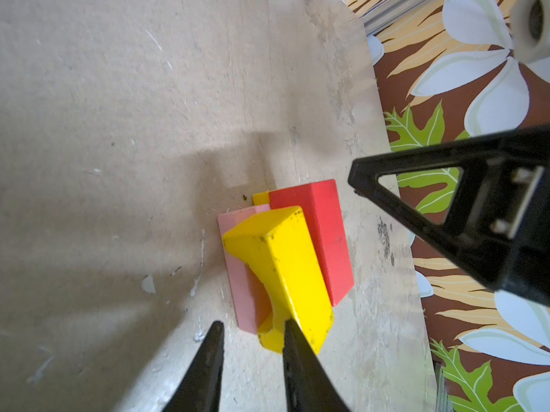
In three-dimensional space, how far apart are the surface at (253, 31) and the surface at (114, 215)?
16.0cm
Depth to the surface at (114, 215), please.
8.5cm
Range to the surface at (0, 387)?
5.8cm
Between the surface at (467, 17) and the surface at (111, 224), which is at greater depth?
the surface at (467, 17)
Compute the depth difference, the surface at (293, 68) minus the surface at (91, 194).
13.2cm
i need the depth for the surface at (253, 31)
17.2cm
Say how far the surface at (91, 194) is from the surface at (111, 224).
1.3cm
